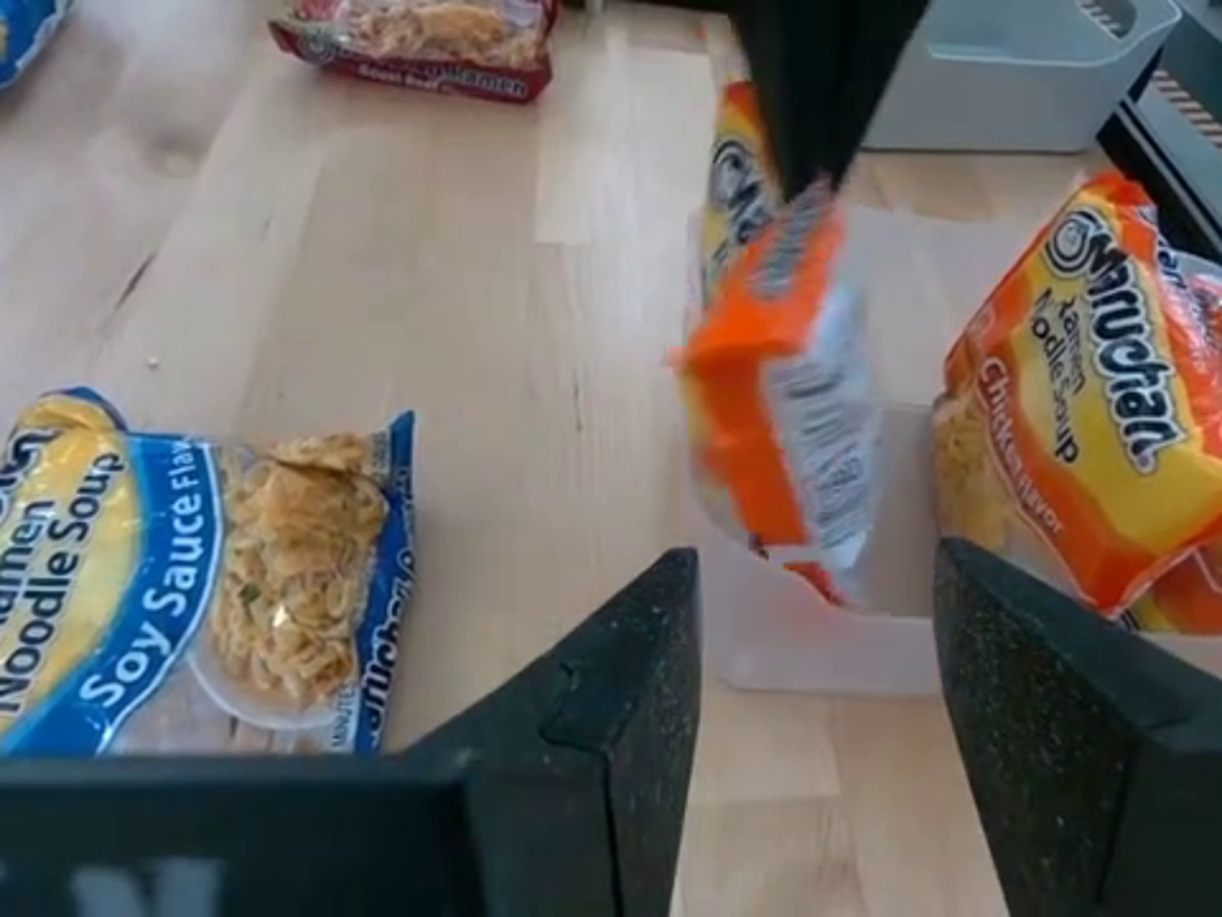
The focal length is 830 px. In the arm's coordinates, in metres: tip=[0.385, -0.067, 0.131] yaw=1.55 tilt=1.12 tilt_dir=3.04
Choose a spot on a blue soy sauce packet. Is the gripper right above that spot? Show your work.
Blue soy sauce packet: at (156, 599)
Going straight down, the gripper lands at: (674, 897)
Offset right in the picture: about -0.134 m
Offset up in the picture: about 0.050 m
Picture right, in the arm's axes = (cos(yaw), sin(yaw)) = (cos(1.55), sin(1.55)) = (0.021, 1.000)
Picture up, in the arm's axes = (-sin(yaw), cos(yaw)) = (-1.000, 0.021)
Move = offset right * picture right + offset up * picture up = -0.134 * (0.021, 1.000) + 0.050 * (-1.000, 0.021) = (-0.053, -0.133) m
New position = tip + move = (0.385, -0.067) + (-0.053, -0.133) = (0.332, -0.200) m
Distance to move = sqrt((-0.053)^2 + (-0.133)^2) = 0.143 m
Lined up (within 0.02 m)? 0.143 >= 0.02, so no
